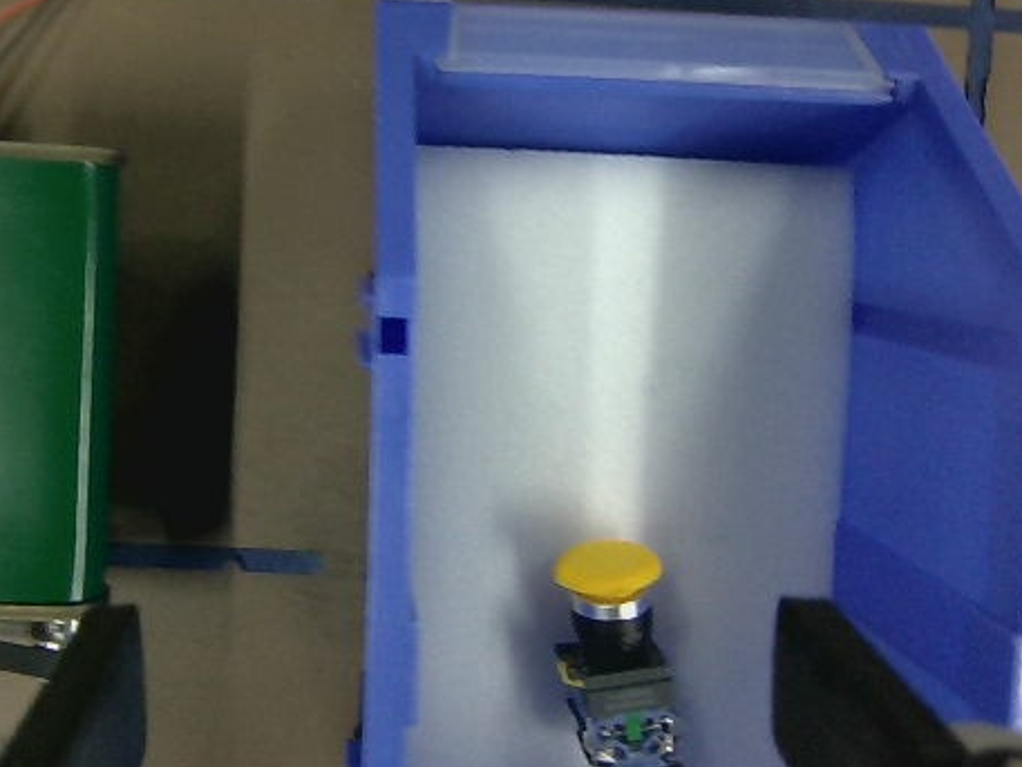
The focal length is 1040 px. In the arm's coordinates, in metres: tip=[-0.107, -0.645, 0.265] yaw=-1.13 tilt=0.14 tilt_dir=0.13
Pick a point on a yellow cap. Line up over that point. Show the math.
Yellow cap: pixel (607, 571)
Spot straight below the gripper: (402, 472)
Gap right in the image ≈ 0.079 m
Gap up in the image ≈ -0.056 m
Image right, in the arm's axes = (cos(yaw), sin(yaw)) = (cos(-1.13), sin(-1.13)) = (0.427, -0.904)
Image up, in the arm's axes = (-sin(yaw), cos(yaw)) = (0.904, 0.427)
Move = gap right × image right + gap up × image up = 0.079 × (0.427, -0.904) + (-0.056) × (0.904, 0.427) = (-0.017, -0.095) m
Target = tip + move = (-0.107, -0.645) + (-0.017, -0.095) = (-0.124, -0.740) m
Length of the move = √((-0.017)² + (-0.095)²) = 0.097 m
Lined up already (within 0.02 m)? 0.097 ≥ 0.02, so no
